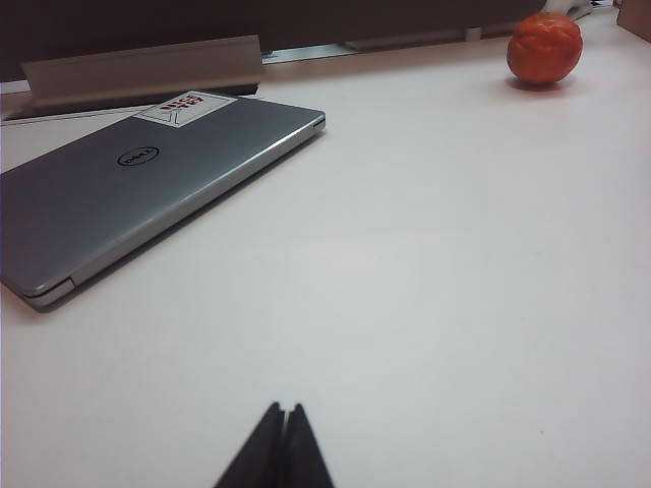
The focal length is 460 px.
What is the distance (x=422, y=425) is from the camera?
22.1 cm

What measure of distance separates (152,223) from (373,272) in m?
0.177

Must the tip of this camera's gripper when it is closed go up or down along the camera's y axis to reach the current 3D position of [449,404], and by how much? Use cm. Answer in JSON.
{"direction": "down", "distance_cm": 4.2}

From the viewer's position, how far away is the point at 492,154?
42.2 centimetres

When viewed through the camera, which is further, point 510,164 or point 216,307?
point 510,164

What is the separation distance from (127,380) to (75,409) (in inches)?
1.12

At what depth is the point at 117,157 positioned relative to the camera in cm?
46.1

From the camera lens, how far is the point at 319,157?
45.7 centimetres

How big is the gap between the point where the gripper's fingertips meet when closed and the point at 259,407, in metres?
0.153

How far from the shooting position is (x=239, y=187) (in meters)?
0.426

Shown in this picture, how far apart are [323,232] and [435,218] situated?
3.39 inches

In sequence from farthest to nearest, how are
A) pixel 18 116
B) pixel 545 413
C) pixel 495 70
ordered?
pixel 18 116 > pixel 495 70 > pixel 545 413

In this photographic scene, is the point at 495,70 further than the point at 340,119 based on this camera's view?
Yes

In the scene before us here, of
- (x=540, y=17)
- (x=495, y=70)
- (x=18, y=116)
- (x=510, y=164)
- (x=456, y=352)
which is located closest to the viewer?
(x=456, y=352)

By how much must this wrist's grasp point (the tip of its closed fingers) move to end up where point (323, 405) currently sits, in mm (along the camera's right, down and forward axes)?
(5, 46, 140)

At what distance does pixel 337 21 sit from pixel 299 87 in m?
0.140

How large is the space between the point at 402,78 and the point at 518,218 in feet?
1.106

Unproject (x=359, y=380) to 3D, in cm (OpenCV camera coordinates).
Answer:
(1.5, 7.3, 24.4)

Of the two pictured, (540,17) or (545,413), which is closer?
(545,413)

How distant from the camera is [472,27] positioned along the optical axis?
0.698 metres

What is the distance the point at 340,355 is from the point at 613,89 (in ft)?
1.489

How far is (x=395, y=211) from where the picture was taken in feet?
1.198

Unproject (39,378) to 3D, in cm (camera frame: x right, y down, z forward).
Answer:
(-17.0, 7.9, 27.0)

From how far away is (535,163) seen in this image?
0.401 meters

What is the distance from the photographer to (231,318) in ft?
0.958

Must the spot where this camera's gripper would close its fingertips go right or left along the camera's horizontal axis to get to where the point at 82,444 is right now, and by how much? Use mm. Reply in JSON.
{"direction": "left", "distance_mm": 116}

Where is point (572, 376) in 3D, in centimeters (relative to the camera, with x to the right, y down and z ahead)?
(12.1, 6.7, 23.3)
